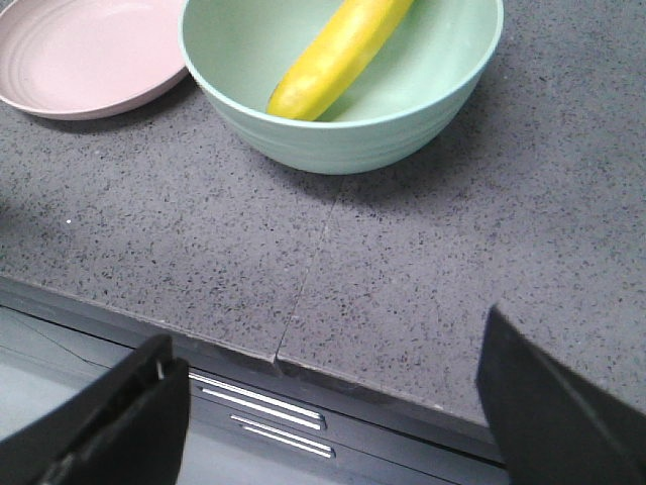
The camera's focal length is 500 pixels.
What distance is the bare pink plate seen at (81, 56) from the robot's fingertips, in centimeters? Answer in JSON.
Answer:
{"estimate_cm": 42.1}
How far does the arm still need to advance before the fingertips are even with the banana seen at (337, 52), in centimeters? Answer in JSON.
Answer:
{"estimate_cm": 26.2}
